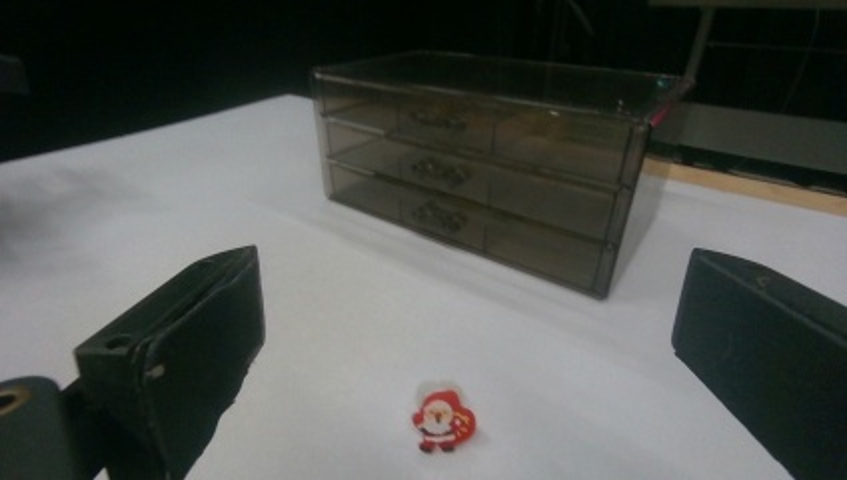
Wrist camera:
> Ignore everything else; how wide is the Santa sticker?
1 inch
